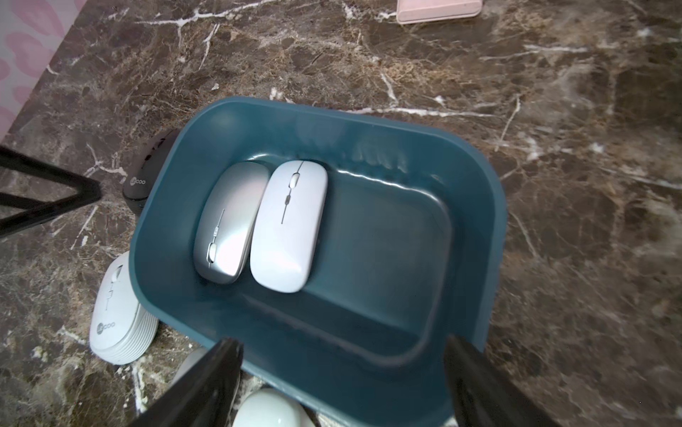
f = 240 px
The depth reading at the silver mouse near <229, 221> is 216 mm.
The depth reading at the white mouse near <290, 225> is 202 mm.
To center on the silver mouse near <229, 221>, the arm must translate left.
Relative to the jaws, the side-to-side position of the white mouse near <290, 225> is 42 mm left.
